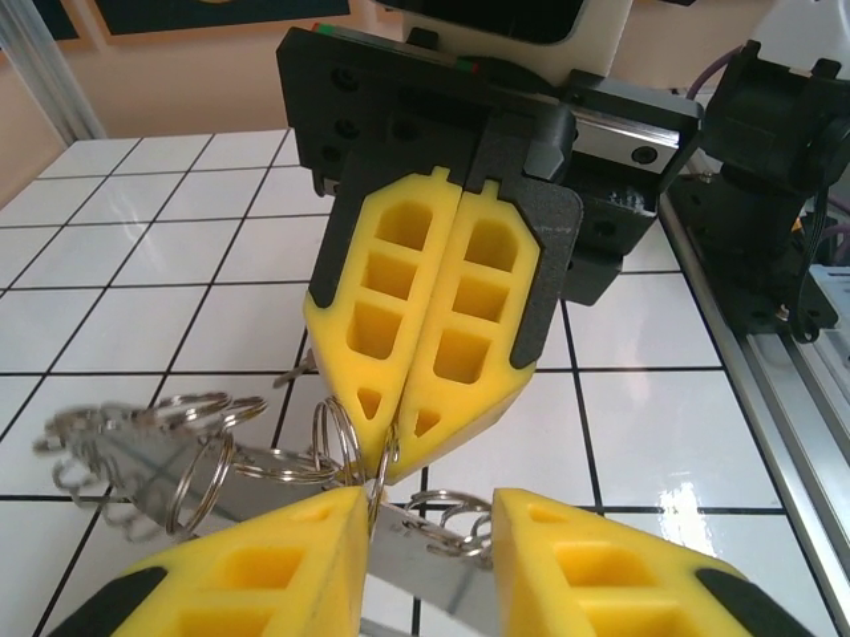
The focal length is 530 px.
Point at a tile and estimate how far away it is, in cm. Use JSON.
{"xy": [674, 445], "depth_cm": 31.8}
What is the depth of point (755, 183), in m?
0.374
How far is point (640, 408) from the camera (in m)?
0.338
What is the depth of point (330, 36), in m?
0.122
